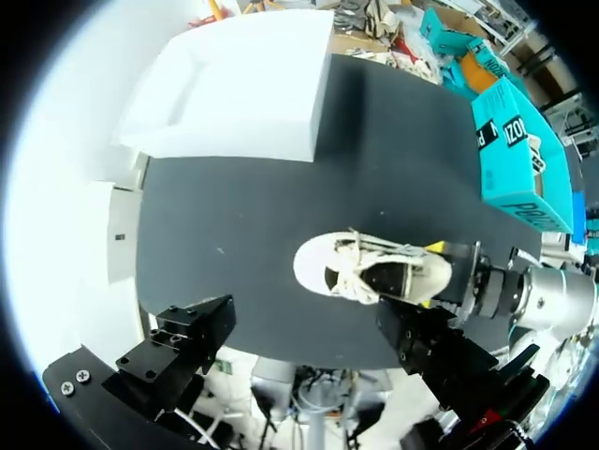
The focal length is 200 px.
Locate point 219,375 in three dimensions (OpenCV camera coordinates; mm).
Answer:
(-664, 1131, 1129)

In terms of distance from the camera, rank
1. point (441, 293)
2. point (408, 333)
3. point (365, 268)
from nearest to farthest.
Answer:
point (408, 333), point (365, 268), point (441, 293)

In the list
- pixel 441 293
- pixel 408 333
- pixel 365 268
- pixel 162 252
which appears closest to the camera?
pixel 408 333

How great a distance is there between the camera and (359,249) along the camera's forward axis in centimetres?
25.8

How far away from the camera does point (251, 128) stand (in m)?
0.21

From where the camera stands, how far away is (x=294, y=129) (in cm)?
20.4

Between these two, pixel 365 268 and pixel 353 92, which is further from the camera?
pixel 353 92

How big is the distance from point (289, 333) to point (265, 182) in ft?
0.91

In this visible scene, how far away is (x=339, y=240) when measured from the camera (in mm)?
281

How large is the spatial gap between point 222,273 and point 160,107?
42.0 centimetres

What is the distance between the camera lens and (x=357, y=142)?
12.67 inches

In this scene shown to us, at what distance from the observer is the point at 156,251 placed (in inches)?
13.80

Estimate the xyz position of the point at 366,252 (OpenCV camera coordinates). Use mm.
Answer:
(81, 29, 250)

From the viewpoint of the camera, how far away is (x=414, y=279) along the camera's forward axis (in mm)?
301

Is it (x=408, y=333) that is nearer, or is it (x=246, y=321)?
(x=408, y=333)

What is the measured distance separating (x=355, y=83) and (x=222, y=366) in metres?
1.69

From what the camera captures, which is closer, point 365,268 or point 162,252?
point 365,268

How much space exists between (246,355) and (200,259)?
1.11 metres

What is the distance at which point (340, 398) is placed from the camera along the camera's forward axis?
752mm

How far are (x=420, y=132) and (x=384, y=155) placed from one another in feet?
0.36

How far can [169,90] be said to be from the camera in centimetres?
30.9

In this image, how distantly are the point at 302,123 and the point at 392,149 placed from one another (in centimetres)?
21.1

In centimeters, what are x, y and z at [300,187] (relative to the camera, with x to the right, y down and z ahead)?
(-0.6, -7.1, 32.9)
